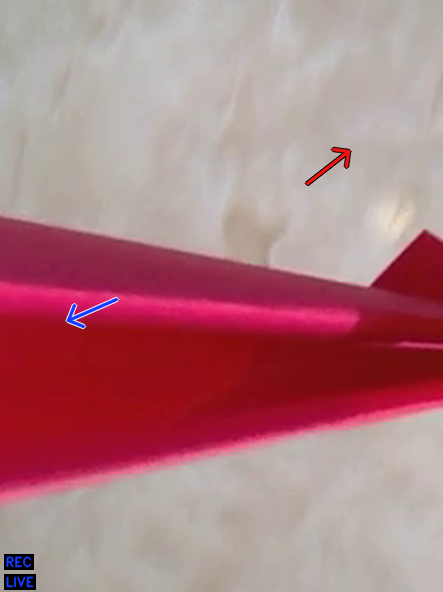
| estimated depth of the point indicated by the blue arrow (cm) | 6.6 |
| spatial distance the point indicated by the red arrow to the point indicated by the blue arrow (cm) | 28.5 |
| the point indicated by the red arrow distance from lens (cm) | 33.8 |
